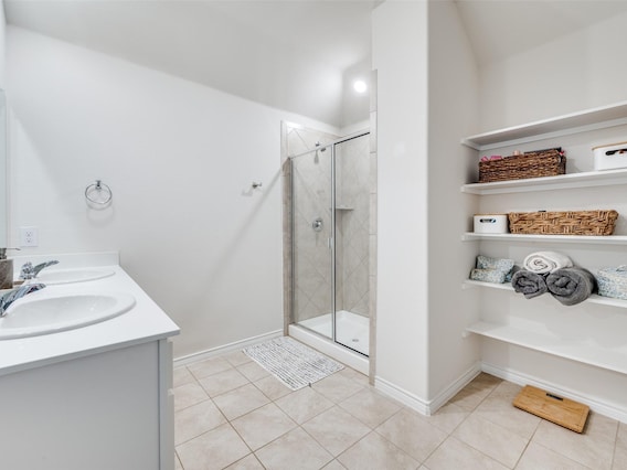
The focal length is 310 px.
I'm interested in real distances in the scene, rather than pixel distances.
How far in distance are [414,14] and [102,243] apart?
94.9 inches

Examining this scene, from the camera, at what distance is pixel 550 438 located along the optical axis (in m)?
1.59

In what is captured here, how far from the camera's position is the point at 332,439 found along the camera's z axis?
160 centimetres

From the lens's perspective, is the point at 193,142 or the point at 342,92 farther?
the point at 342,92

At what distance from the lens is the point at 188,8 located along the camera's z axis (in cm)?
208

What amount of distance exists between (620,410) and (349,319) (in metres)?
1.94

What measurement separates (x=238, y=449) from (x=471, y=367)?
165 centimetres

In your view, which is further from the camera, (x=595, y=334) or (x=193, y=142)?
(x=193, y=142)

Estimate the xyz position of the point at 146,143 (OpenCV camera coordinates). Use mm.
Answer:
(-1189, -647, 2197)

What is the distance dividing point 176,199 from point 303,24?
1.66 m

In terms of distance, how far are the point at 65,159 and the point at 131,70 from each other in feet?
2.47

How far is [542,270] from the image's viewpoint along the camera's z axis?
175 cm

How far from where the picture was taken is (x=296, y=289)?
3.03 metres

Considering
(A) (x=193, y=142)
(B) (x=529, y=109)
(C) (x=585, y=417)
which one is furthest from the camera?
(A) (x=193, y=142)

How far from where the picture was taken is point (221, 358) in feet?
8.33

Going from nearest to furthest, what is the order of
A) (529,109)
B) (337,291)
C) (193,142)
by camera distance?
(529,109) → (193,142) → (337,291)

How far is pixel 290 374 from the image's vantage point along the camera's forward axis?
2.26 meters

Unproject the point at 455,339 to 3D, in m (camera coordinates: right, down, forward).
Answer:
(0.93, 0.69, 2.01)

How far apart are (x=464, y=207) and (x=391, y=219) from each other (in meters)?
0.54

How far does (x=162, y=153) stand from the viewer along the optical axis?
2265 millimetres

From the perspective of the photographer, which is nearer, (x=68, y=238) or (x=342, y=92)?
(x=68, y=238)

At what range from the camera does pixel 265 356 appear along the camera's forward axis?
2559 millimetres

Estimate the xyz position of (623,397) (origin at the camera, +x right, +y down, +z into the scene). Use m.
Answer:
(1.74, 0.91, 1.71)
